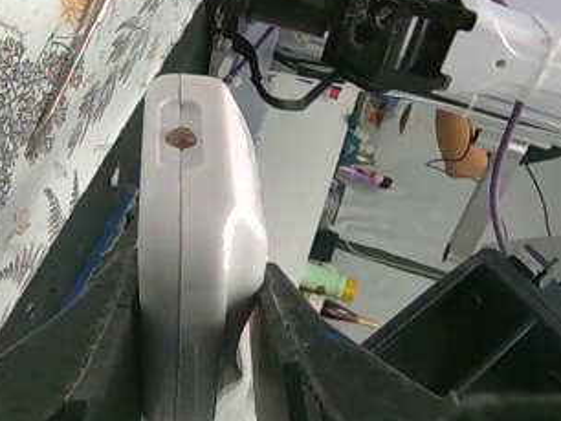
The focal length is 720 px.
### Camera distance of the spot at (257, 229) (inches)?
roughly 4.5 inches

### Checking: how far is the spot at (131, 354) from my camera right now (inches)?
roughly 4.3 inches

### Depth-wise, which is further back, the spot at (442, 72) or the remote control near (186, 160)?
the spot at (442, 72)

